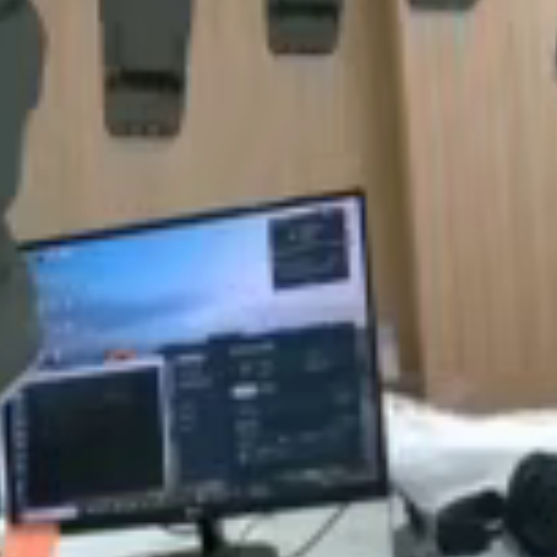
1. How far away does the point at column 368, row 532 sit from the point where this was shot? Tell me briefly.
Maybe 1.15m.
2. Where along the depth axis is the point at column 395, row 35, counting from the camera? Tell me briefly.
Roughly 2.54m.
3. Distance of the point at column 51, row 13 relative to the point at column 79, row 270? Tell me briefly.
Estimated: 1.81m.
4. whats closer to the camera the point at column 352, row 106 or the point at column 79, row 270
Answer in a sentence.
It looks like the point at column 79, row 270 is nearer.
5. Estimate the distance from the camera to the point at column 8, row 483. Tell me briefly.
Somewhere near 1.08m.
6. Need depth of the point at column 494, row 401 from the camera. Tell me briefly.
The point at column 494, row 401 sits about 2.50m away.
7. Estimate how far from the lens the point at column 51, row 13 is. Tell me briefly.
Approximately 2.67m.
